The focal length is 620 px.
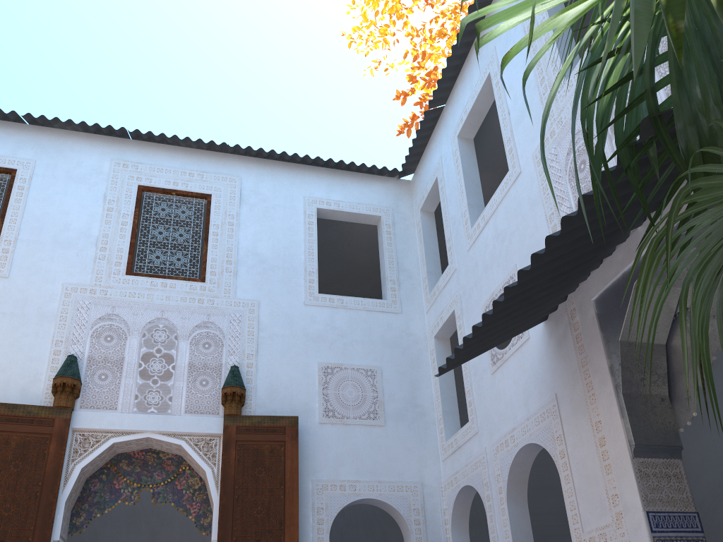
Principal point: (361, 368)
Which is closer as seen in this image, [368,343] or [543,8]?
[543,8]

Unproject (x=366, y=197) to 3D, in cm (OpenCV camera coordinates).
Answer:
(5, -171, 619)

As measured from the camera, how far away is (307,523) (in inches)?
183

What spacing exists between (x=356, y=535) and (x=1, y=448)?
3.91m

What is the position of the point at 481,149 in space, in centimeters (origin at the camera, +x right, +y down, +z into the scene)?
(118, -216, 611)

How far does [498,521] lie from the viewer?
4.08 m

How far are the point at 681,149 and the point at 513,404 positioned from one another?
7.79 ft

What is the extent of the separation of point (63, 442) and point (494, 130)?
4636 millimetres

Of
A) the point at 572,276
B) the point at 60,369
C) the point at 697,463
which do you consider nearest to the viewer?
the point at 572,276

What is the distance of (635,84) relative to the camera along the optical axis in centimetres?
181

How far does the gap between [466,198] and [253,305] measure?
1.99 m

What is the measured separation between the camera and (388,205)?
20.4ft

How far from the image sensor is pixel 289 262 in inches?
221

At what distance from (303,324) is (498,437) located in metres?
2.06

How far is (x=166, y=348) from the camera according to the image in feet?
16.3

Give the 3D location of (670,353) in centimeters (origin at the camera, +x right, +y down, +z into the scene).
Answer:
(152, -7, 305)

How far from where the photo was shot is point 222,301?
17.3ft

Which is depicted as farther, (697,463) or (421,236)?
(697,463)

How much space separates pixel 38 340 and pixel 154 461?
1275 mm

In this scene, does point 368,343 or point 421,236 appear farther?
point 421,236

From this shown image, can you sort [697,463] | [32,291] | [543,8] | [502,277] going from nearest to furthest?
[543,8] < [502,277] < [32,291] < [697,463]

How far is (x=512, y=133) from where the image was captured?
13.9 ft

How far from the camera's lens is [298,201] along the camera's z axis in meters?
5.96
